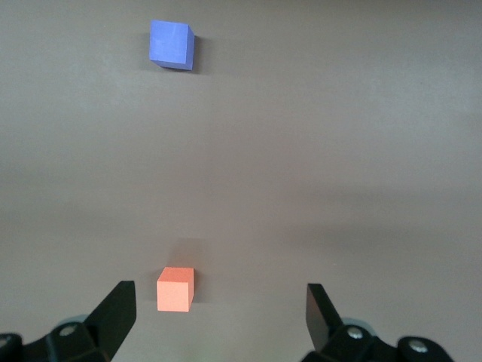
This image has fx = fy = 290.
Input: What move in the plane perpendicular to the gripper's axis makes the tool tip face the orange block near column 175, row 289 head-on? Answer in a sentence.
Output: I'd say 11.3 centimetres to the left and 18.7 centimetres down.
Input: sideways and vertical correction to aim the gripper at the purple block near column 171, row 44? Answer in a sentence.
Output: It needs 10.0 centimetres to the left and 24.2 centimetres up.
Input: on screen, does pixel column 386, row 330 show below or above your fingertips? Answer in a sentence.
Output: In the image, pixel column 386, row 330 is below the fingertips.
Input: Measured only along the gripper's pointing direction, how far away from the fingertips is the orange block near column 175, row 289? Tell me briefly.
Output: Something like 37.0 centimetres.
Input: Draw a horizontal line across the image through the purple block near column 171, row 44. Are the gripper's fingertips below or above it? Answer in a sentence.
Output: The gripper's fingertips appear below the purple block near column 171, row 44 in the image.
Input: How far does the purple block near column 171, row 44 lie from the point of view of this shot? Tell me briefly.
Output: Depth: 46.1 centimetres.
